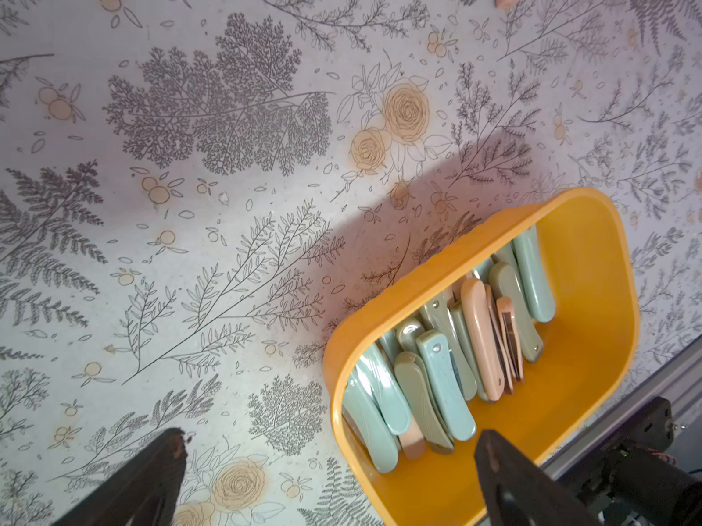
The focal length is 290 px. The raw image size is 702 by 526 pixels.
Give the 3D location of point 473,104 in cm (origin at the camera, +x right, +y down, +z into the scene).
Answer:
(9.7, -11.9, 24.5)

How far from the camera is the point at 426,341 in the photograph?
217mm

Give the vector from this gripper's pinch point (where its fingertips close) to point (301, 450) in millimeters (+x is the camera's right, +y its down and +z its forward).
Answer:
(-35, 87, 135)

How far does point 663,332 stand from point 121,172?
0.578 meters

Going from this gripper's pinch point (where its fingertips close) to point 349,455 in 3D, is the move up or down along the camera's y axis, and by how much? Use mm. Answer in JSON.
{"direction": "down", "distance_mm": 51}

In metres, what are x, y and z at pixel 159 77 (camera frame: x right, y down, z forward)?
(-0.112, -0.101, 0.170)

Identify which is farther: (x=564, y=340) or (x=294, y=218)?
(x=564, y=340)

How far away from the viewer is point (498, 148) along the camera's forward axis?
0.259 m

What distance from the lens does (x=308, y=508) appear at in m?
0.236

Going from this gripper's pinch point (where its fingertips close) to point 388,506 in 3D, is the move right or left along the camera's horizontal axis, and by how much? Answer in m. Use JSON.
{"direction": "right", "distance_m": 0.029}

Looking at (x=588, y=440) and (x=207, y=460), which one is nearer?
(x=207, y=460)

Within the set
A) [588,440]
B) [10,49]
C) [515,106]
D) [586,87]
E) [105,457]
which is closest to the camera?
[10,49]

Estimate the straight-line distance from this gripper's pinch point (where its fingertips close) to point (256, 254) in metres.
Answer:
0.136

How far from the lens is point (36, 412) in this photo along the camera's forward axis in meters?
0.165

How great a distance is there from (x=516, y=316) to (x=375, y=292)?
0.125 metres

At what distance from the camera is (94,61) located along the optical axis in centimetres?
15.8

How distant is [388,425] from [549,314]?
6.71 inches

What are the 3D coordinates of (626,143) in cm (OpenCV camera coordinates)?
(27.6, -11.2, 31.4)

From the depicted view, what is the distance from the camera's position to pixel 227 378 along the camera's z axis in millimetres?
202

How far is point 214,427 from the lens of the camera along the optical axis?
0.665 feet

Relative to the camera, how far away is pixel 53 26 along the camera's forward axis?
0.496 ft

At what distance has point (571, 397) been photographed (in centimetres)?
24.8

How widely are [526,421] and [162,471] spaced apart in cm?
26.8

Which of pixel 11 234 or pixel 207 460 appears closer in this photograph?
pixel 11 234

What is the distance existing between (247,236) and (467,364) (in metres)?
0.198

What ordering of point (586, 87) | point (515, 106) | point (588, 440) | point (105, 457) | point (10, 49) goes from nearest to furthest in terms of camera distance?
point (10, 49), point (105, 457), point (515, 106), point (586, 87), point (588, 440)

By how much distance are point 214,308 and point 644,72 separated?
0.446 meters
